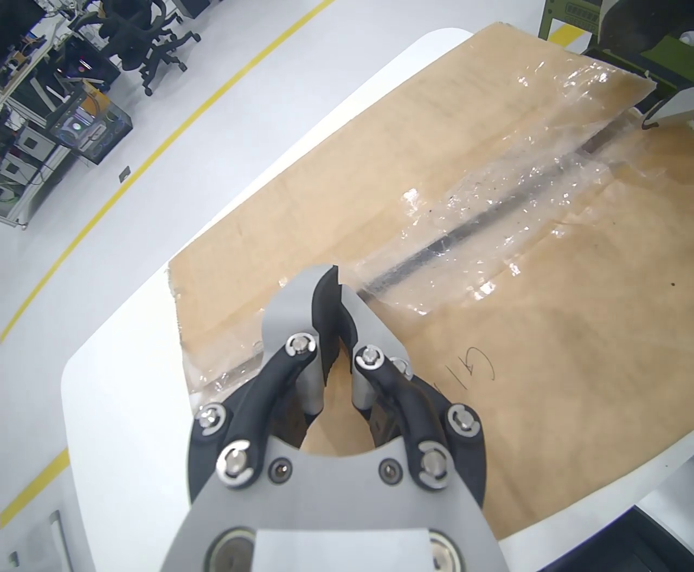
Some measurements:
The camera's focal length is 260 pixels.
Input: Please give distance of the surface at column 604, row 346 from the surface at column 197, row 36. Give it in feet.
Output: 11.0
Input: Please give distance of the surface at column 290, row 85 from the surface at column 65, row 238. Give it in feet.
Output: 6.9
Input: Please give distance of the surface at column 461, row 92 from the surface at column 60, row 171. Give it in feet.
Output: 12.4
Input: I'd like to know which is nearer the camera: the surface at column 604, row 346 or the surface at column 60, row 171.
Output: surface at column 604, row 346
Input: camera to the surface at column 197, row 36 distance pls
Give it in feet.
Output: 7.0
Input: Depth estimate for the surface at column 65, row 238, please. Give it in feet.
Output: 6.3
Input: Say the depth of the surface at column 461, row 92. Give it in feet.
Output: 0.5
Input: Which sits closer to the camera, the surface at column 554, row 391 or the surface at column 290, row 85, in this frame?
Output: surface at column 554, row 391
